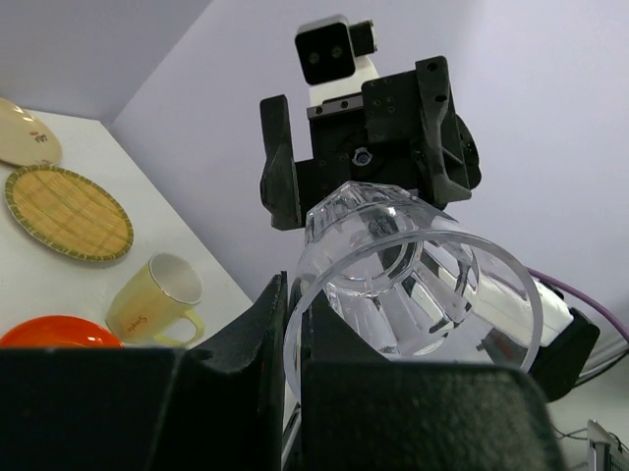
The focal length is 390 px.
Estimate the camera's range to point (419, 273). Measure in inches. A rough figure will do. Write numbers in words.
seven inches
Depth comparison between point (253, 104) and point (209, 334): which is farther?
point (253, 104)
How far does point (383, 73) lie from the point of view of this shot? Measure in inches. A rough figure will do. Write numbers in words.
twenty-nine inches
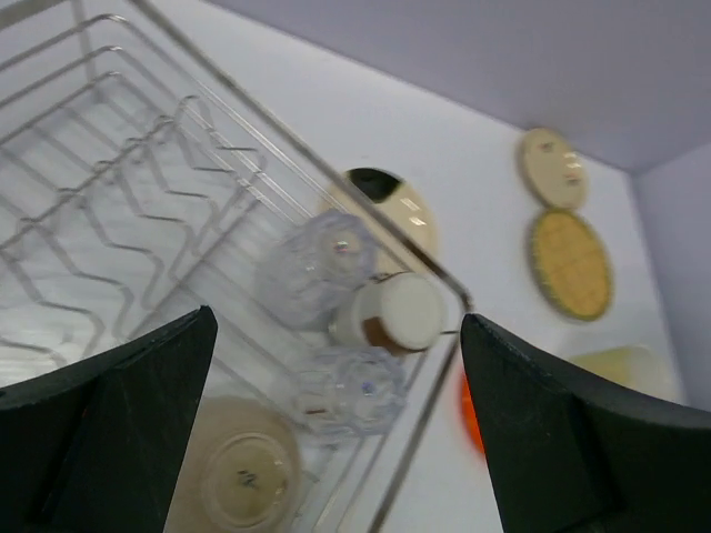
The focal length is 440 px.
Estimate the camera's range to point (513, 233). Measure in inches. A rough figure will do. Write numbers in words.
twenty-five inches
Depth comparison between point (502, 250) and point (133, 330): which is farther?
point (502, 250)
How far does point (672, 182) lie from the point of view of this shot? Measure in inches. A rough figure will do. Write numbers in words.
thirty-two inches
